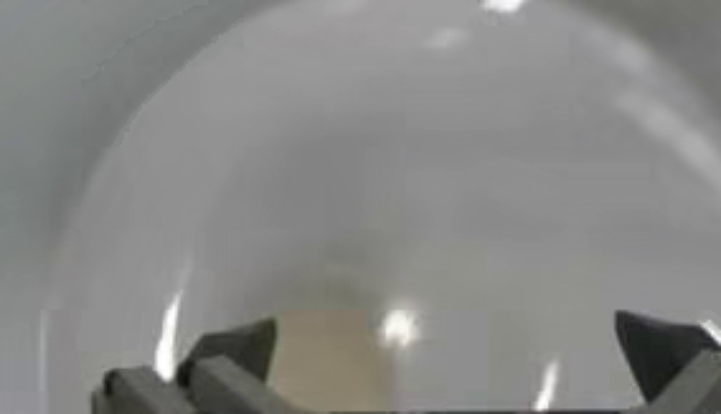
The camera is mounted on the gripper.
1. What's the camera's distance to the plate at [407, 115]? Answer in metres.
0.352 m.
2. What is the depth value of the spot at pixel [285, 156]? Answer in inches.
13.8 in.
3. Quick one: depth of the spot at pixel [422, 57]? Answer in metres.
I'd say 0.344 m.
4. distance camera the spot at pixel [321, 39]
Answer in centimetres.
Somewhere near 33.7 cm.
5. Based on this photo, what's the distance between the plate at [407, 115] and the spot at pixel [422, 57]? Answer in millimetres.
It's about 25 mm.
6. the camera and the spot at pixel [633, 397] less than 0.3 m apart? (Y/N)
N
